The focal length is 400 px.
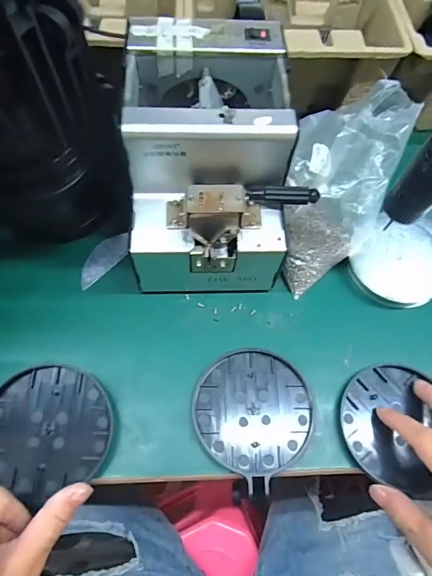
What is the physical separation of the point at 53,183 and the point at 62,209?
3.9 cm

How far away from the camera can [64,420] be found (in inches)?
12.56

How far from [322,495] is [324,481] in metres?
0.018

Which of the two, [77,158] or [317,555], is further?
[317,555]

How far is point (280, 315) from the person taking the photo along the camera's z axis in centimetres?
37.9

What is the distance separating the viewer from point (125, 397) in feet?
1.137

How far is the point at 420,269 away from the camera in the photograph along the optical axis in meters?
0.388

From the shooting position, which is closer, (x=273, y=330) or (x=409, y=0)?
(x=273, y=330)

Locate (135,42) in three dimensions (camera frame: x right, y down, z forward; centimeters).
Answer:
(-6.2, -19.0, 31.1)

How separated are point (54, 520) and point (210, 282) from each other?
211mm

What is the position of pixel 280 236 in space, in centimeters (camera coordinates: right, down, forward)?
(5.1, -4.1, 32.1)

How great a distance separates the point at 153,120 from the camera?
0.275 m

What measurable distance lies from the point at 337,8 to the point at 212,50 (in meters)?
0.230

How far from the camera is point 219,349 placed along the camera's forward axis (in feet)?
1.191

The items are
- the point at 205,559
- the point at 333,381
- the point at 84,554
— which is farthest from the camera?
the point at 205,559

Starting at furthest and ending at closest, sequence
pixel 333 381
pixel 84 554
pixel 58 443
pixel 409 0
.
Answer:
pixel 409 0, pixel 84 554, pixel 333 381, pixel 58 443

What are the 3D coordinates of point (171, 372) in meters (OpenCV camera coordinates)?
(-0.039, 0.075, 0.355)

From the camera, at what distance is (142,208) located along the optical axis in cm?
32.4

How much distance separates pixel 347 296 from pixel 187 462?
0.212 meters

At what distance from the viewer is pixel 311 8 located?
0.464 m

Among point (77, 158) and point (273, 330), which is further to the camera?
point (273, 330)

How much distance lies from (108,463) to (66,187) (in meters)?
0.226

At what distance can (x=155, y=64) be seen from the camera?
12.65 inches
